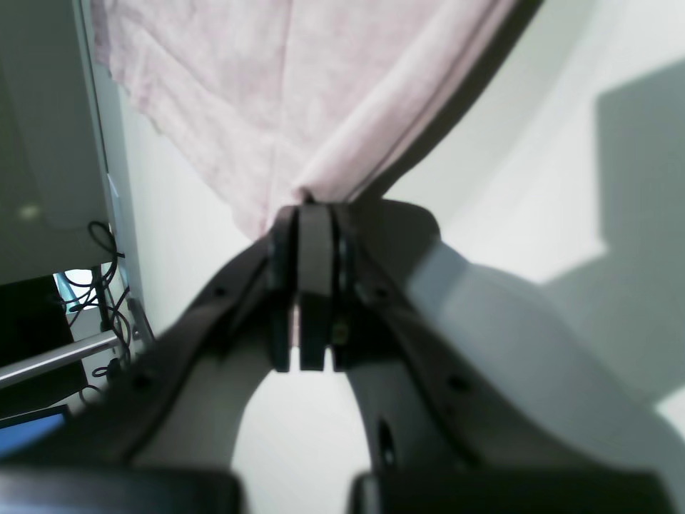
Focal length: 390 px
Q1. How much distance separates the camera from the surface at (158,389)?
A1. 0.059 m

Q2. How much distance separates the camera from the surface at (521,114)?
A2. 0.089 m

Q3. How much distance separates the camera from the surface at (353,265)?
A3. 0.094 m

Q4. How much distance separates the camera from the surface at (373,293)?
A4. 0.086 m

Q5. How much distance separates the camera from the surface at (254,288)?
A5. 0.088 m

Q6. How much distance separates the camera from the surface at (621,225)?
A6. 0.082 m

